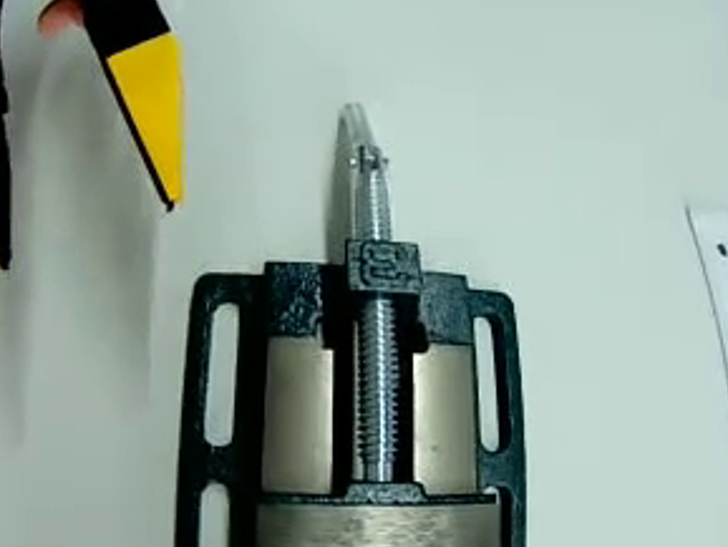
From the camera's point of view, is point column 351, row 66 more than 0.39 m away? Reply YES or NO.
NO

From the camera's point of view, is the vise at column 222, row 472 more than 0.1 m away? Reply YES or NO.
YES

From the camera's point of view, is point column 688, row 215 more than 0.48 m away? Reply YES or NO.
NO

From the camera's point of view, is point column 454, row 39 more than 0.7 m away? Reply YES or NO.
NO

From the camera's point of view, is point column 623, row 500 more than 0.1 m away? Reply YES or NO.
YES

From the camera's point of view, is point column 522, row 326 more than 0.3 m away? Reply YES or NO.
NO

